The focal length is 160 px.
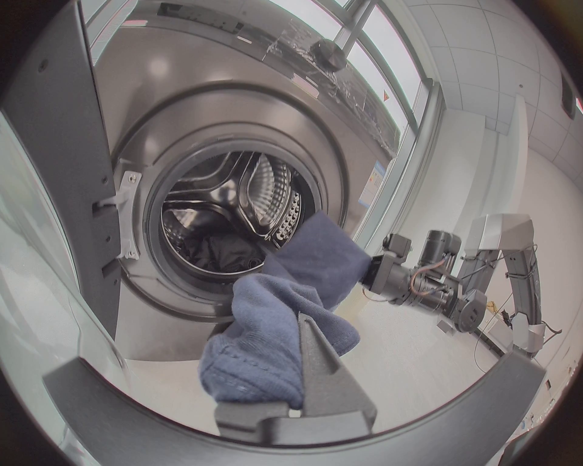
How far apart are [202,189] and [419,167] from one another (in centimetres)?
224.6

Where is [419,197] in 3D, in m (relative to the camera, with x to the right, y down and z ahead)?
(1.827, -0.507, 1.834)

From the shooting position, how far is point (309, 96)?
0.602 feet

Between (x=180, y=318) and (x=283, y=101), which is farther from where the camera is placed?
(x=180, y=318)

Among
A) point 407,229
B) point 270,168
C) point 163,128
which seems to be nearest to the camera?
point 163,128

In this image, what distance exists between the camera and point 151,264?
7.64 inches

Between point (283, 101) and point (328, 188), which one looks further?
point (328, 188)

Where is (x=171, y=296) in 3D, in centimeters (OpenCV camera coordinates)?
(-22.3, 12.0, 23.7)

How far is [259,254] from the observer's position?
418 millimetres

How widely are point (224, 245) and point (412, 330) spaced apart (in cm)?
143.2

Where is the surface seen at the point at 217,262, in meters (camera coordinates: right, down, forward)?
(-0.187, 0.077, 0.376)

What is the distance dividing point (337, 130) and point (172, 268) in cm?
36.5

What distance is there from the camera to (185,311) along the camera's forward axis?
0.872 feet

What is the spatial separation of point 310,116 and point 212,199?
38.4 centimetres

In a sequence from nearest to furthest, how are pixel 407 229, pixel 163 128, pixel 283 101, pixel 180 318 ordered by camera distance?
pixel 163 128
pixel 283 101
pixel 180 318
pixel 407 229

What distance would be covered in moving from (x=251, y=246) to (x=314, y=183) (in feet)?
0.80

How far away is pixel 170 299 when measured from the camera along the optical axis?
23.9 centimetres

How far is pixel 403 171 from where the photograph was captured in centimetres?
162.0

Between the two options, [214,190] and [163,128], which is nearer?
[163,128]

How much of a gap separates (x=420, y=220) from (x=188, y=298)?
258.6 centimetres

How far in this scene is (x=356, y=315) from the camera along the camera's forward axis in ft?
2.77

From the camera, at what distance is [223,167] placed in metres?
0.42

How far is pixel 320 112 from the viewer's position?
0.673 ft
